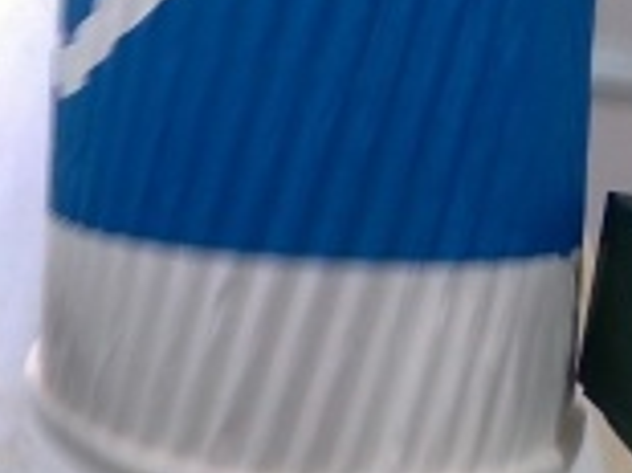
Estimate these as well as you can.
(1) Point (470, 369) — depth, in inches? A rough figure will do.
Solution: 4 inches
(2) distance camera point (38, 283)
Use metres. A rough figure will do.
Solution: 0.24 metres
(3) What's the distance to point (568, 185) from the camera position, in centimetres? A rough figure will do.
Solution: 11 centimetres
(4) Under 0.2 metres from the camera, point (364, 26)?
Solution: yes
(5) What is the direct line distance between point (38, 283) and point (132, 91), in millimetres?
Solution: 154 millimetres
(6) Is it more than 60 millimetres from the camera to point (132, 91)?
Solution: yes
